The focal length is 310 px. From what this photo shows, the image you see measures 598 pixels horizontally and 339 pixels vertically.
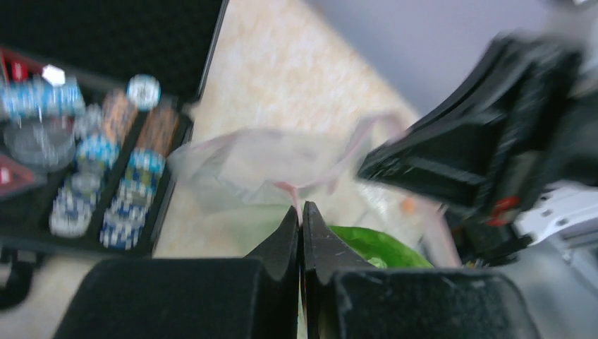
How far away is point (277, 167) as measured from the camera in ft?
1.634

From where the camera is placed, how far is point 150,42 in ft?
1.349

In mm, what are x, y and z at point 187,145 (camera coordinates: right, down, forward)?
(-159, -33, 415)

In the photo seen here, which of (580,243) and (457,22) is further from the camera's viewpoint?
(580,243)

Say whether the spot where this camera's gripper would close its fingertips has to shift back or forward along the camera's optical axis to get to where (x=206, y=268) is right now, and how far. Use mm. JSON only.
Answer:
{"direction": "back", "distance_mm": 115}

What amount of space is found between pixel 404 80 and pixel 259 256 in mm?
758

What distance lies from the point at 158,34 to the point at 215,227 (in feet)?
0.902

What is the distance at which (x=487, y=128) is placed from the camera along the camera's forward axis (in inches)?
6.90

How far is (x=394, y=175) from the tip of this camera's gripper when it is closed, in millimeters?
87

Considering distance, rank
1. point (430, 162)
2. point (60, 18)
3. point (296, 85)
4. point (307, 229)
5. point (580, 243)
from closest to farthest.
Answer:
point (307, 229)
point (430, 162)
point (60, 18)
point (296, 85)
point (580, 243)

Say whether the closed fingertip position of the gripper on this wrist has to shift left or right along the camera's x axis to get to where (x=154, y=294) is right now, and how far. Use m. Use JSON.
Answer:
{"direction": "left", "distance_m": 0.016}

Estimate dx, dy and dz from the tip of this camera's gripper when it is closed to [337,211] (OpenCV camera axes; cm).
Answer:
(5.5, 4.9, 35.0)

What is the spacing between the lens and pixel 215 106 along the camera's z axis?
0.509m

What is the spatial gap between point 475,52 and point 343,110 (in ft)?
0.986

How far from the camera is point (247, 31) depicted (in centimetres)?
62.6

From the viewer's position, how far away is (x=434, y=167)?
196mm

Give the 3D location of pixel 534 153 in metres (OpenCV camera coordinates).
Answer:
(0.124, -0.009, 0.162)

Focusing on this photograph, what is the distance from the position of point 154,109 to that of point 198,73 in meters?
0.083

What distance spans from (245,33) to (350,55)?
10.04 inches

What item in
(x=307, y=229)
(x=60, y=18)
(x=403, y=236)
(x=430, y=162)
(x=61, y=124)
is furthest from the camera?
(x=403, y=236)

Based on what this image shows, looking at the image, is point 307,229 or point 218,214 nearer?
point 307,229

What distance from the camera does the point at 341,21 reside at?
783mm

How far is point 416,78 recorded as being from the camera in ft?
2.416

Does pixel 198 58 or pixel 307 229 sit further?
pixel 198 58

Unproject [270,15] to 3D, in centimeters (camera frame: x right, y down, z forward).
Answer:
(-7.5, -34.6, 68.1)

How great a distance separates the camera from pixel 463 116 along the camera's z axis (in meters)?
0.172

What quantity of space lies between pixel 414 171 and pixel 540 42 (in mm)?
95
